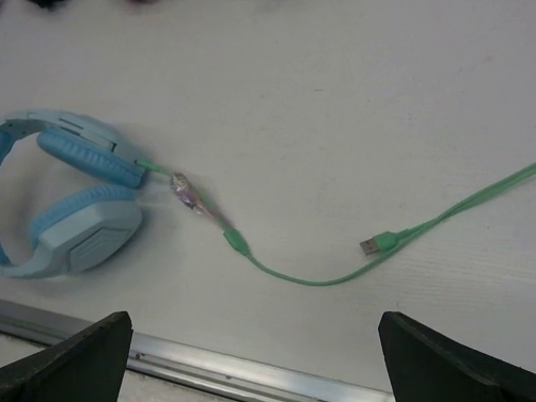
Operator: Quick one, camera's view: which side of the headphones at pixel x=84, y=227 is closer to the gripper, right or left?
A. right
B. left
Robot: A
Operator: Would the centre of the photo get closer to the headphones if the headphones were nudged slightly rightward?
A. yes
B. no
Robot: A
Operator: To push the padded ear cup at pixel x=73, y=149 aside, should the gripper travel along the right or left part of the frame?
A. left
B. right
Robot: A
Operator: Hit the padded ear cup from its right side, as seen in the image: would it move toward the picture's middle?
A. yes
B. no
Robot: B
